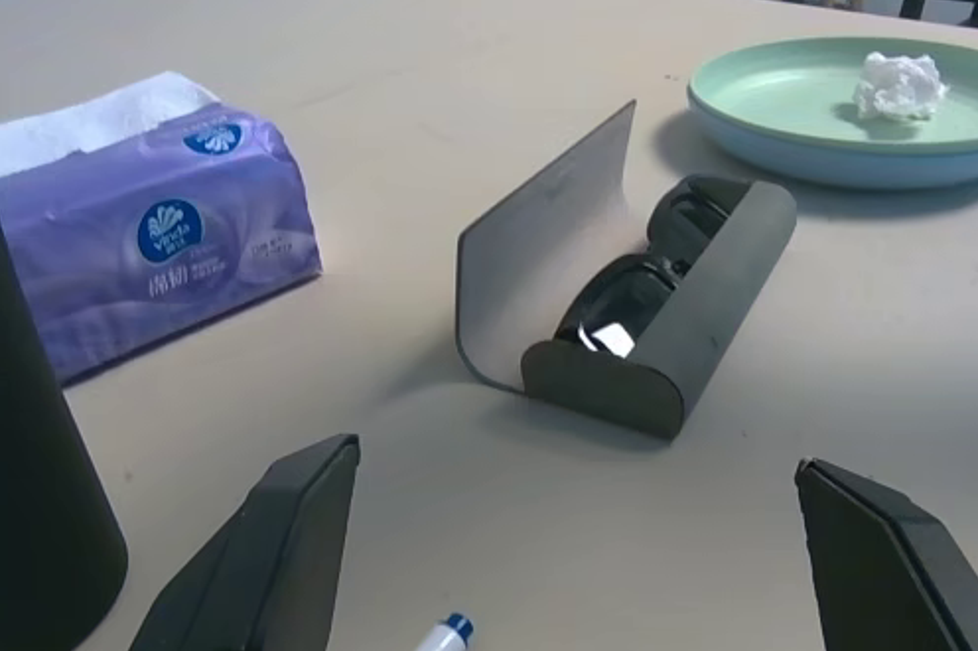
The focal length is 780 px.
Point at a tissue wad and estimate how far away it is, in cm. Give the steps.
Position in the image: (902, 85)
Opposite edges: (857, 84), (945, 90)
Size in pixels = √((945 - 857)² + (90 - 84)²) = 88 px
Physical size ≈ 4.7 cm
Distance = focal length × physical size / size in pixels = 780 × 4.7 / 88 = 41.7 cm
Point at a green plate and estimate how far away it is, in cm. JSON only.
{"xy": [878, 115], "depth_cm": 45.1}
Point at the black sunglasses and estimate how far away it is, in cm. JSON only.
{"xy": [641, 298], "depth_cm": 27.6}
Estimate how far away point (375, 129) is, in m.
0.49
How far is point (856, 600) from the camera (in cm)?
10.5
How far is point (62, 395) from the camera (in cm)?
18.5
